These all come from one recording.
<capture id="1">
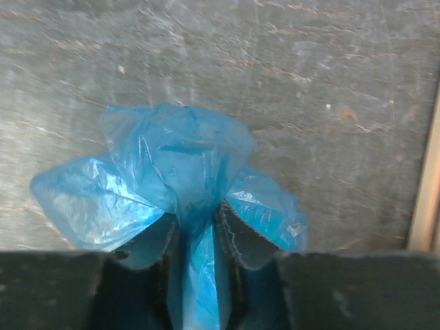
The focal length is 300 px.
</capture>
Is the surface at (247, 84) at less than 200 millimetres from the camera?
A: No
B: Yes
A
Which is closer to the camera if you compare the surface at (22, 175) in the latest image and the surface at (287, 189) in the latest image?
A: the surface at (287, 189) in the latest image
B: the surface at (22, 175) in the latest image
B
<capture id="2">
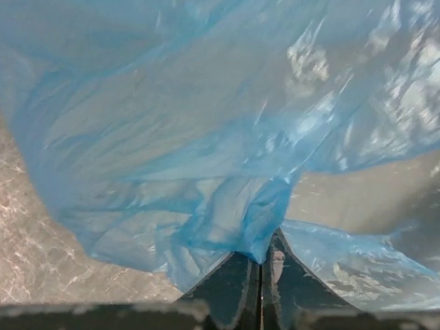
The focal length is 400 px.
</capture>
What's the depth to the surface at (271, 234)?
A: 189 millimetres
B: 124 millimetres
B
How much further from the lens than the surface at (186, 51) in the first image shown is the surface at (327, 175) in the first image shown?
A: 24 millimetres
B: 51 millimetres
B
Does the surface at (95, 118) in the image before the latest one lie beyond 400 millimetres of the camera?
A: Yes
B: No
B
